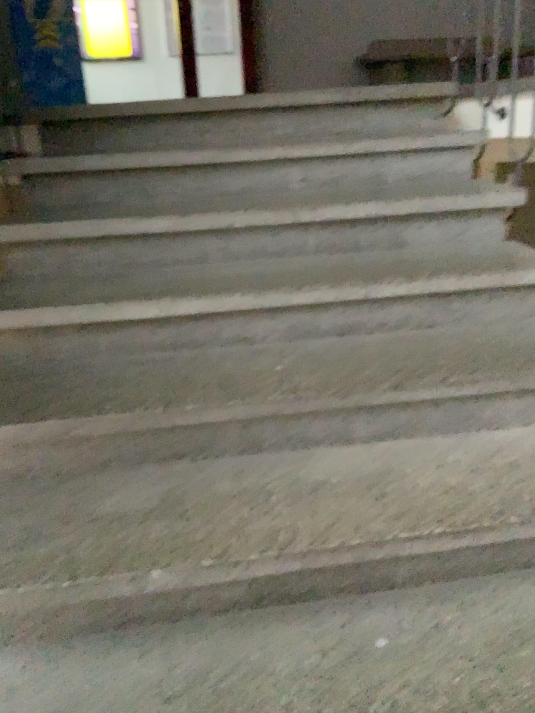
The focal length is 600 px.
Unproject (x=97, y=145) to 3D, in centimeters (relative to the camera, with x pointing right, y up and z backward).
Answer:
(-62, 75, -222)

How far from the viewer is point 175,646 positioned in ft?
3.59

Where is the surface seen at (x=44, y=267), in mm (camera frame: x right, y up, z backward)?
(-662, 243, -1789)

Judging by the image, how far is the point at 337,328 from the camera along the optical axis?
1.63 meters

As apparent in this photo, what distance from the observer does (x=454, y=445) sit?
1.41 m

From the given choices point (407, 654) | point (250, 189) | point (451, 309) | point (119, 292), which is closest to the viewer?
point (407, 654)

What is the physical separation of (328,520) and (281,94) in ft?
5.75

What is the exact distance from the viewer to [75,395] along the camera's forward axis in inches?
54.6

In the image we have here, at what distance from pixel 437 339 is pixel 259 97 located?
1.27 m

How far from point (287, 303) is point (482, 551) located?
0.75 meters

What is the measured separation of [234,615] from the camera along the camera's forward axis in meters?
1.16

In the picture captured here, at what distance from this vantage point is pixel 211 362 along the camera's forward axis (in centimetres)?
154

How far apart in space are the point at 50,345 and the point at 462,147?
1.58 metres

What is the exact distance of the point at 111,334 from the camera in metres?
1.66

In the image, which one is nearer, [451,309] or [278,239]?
[451,309]

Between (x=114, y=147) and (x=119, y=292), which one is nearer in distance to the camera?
(x=119, y=292)

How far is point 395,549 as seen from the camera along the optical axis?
113 centimetres

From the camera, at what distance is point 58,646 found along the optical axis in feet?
3.64

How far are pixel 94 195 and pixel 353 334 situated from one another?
1015mm

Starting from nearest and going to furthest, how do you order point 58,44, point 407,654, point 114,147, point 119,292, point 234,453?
point 407,654 → point 234,453 → point 119,292 → point 114,147 → point 58,44

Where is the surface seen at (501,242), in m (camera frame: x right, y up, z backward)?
(0.72, 0.33, -1.84)

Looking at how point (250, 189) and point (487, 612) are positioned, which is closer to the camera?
point (487, 612)

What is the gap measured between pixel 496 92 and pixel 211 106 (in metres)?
1.04
